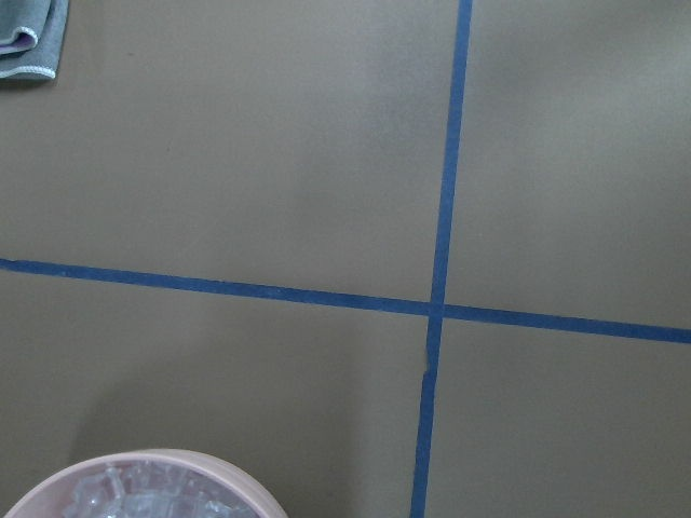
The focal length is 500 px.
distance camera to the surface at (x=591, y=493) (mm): 345
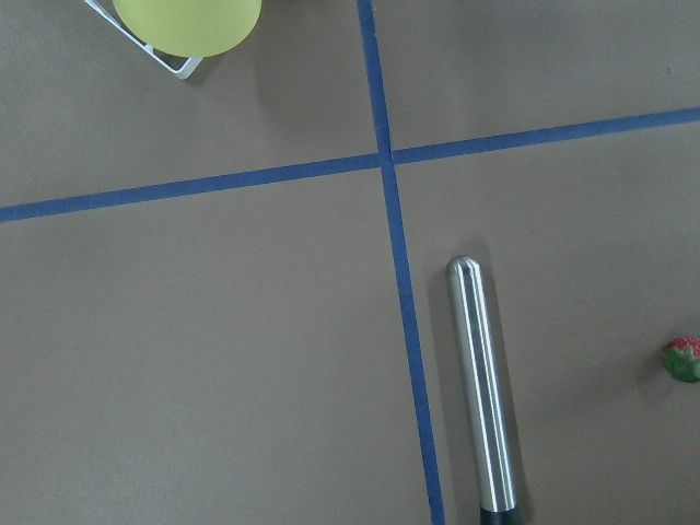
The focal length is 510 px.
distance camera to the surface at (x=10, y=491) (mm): 350
